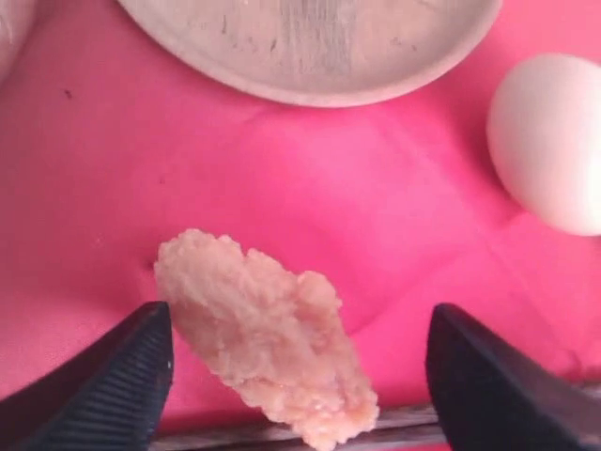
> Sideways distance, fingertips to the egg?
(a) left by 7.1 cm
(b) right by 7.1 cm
b
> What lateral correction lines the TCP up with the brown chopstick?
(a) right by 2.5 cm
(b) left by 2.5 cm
b
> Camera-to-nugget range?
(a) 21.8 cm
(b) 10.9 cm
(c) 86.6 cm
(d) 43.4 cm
b
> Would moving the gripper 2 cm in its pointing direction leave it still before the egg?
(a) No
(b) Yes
b
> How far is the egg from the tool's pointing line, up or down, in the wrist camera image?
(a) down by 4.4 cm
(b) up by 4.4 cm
b
